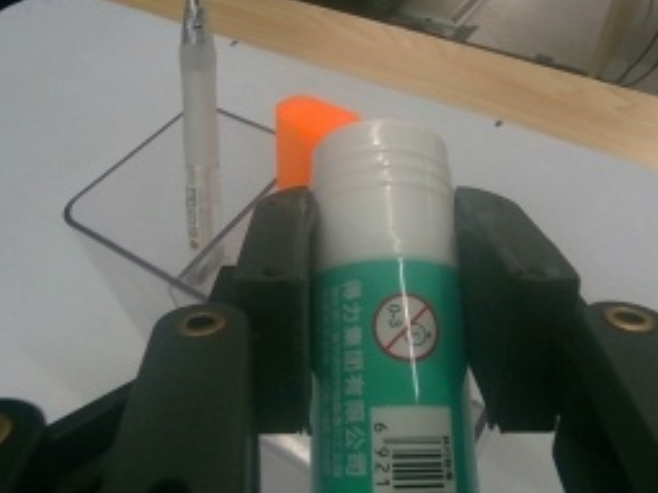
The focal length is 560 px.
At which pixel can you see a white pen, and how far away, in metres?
[199, 125], 0.180 metres

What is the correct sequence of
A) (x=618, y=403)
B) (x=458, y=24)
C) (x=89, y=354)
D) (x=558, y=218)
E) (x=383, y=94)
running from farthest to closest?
(x=458, y=24) → (x=383, y=94) → (x=558, y=218) → (x=89, y=354) → (x=618, y=403)

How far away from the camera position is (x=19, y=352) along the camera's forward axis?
0.818 feet

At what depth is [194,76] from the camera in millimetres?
173

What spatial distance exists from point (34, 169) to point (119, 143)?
0.050 meters

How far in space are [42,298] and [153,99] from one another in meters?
0.156

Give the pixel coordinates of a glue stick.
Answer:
(393, 357)

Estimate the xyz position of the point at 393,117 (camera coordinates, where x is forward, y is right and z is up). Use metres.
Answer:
(0.342, 0.040, 0.079)

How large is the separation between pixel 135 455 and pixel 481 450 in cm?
18.4

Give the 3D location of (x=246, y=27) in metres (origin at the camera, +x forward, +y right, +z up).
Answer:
(0.454, -0.067, 0.178)

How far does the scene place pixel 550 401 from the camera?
0.080 meters

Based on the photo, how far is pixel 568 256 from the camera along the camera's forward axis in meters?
0.267

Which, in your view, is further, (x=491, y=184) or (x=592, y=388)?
(x=491, y=184)

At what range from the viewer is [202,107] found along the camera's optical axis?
0.178 meters

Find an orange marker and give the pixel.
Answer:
(310, 135)

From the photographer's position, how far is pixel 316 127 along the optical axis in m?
0.148

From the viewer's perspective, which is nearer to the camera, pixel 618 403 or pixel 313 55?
pixel 618 403

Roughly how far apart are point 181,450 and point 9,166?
0.332m

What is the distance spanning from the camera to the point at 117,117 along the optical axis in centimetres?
35.5

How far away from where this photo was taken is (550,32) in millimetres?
1670
